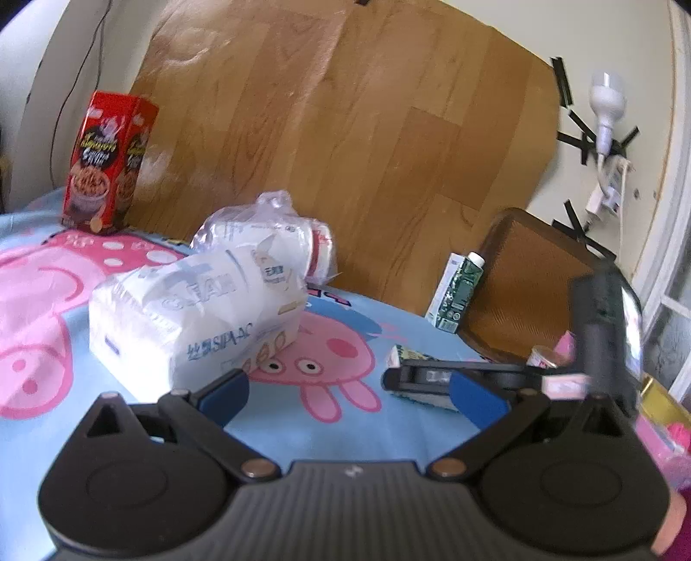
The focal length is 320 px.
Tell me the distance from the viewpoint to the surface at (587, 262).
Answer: The depth of the surface at (587, 262) is 53.4 centimeters.
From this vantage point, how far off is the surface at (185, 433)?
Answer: Along the camera's viewing axis, the surface at (185, 433) is 6.8 centimeters out.
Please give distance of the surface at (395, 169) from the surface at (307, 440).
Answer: Going straight from the surface at (395, 169) to the surface at (307, 440) covers 42.8 centimeters.
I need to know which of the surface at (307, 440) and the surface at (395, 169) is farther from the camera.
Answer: Of the two, the surface at (307, 440) and the surface at (395, 169), the farther is the surface at (395, 169).
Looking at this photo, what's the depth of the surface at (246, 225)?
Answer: The surface at (246, 225) is at a depth of 38.2 centimeters.
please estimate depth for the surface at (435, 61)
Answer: The estimated depth of the surface at (435, 61) from the camera is 41.0 centimeters.
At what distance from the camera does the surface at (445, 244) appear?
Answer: From the lens, the surface at (445, 244) is about 53.6 centimeters away.
